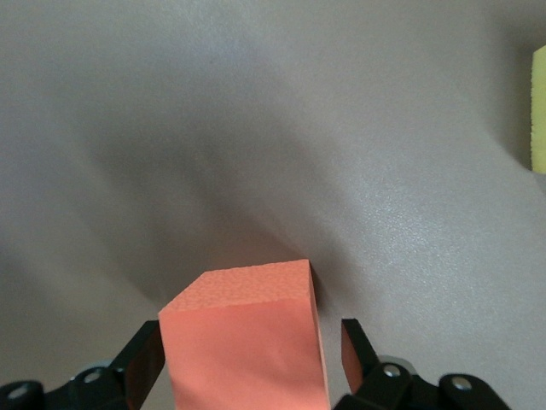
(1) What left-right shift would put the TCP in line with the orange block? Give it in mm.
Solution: The lateral offset of the orange block from the gripper fingertips is 1 millimeter to the left.
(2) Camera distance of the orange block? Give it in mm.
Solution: In this image, the depth of the orange block is roughly 114 millimeters.
